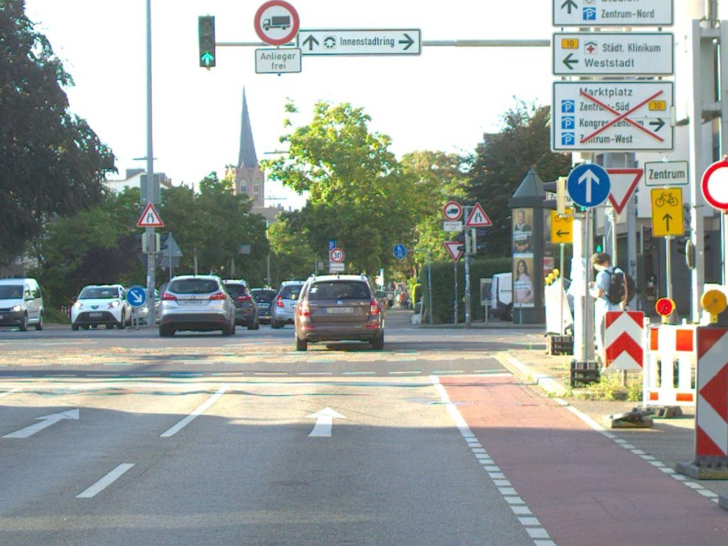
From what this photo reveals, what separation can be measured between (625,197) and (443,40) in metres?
6.24

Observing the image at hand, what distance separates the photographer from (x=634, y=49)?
3518cm

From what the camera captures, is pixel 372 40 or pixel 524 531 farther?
pixel 372 40

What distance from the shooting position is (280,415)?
2583 centimetres

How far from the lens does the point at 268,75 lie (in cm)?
3511

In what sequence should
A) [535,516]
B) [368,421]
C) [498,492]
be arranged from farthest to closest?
[368,421] > [498,492] > [535,516]

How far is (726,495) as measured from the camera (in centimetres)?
1645

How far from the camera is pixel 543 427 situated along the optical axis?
23915 millimetres

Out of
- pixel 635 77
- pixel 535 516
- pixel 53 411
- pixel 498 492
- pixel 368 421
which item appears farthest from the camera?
pixel 635 77

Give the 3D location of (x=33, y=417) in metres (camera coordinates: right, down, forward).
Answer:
(-3.75, 1.63, 25.33)

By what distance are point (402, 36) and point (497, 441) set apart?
48.0ft

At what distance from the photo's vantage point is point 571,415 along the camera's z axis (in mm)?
25840

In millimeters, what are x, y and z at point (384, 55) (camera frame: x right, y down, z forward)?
(325, -3420, 35389)

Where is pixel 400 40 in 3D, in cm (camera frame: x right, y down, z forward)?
(58, -364, 3537)

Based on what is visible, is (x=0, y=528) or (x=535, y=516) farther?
(x=535, y=516)

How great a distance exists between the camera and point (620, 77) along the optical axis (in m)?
35.2

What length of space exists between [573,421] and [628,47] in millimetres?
11619

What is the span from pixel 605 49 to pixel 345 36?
13.4ft

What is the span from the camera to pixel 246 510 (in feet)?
49.4

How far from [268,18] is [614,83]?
18.1 feet

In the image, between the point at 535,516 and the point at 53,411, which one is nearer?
the point at 535,516

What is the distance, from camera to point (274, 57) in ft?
116

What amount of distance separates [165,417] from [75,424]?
58.2 inches
